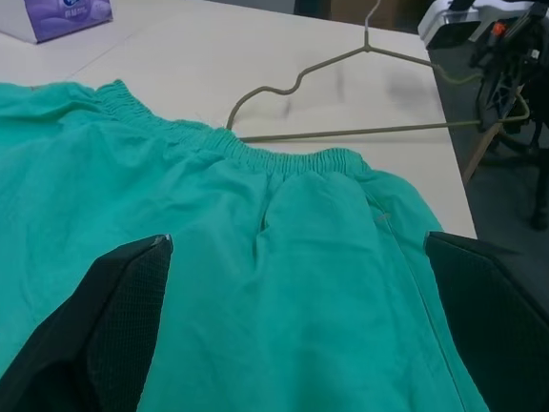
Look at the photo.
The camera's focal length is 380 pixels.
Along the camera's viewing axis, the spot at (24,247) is 7.3 inches out.
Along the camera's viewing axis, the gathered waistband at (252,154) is 10.4 inches out.
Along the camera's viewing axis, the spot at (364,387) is 5.9 inches out.
